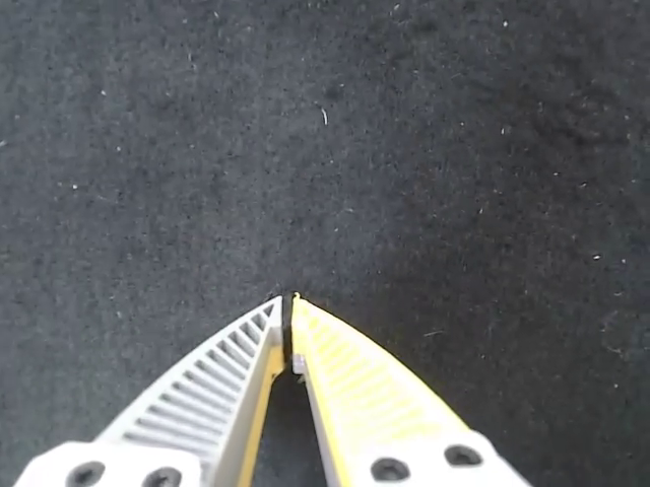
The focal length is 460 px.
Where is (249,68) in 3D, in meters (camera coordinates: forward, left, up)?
(0.143, 0.023, 0.054)

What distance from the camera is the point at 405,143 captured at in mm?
142

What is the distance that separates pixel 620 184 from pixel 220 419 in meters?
0.136

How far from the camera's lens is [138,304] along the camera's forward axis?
0.135 meters

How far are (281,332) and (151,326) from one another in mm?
41

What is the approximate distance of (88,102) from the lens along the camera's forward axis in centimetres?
14.0

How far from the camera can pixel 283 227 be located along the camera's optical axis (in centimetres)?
13.8

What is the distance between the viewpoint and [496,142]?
0.144 meters

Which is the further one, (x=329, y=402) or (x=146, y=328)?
(x=146, y=328)

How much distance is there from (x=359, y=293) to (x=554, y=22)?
0.108m

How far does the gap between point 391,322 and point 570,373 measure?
0.056m

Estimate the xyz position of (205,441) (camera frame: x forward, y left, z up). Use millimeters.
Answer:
(82, 21, -35)

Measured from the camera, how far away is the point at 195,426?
0.279 feet

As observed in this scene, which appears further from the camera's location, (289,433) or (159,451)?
(289,433)

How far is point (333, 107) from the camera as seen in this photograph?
14.2 centimetres

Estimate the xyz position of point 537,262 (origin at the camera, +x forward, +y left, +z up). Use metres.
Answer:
(0.141, -0.065, -0.006)

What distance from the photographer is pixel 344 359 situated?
10.2cm

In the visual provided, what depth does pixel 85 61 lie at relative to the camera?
14.1 cm

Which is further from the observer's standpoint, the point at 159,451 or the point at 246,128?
the point at 246,128

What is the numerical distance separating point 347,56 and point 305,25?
17 millimetres

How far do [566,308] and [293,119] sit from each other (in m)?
0.101
